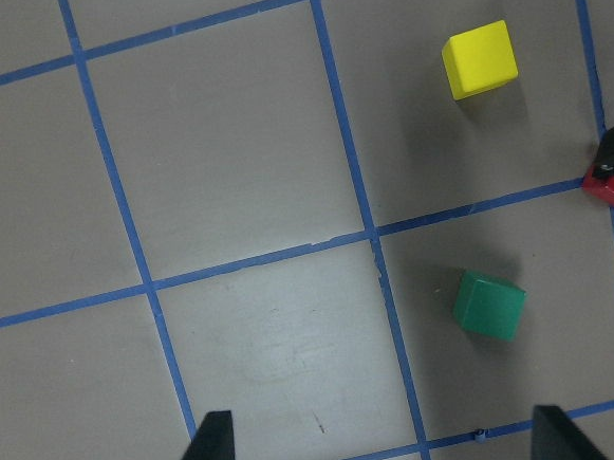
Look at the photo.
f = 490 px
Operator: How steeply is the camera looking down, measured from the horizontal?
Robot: 81 degrees
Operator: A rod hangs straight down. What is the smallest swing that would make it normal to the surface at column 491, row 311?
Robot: 4 degrees
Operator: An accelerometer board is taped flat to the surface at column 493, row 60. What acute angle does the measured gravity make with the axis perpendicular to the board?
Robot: 2 degrees
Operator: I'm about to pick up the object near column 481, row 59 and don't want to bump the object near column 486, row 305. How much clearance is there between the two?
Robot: 16.1 cm
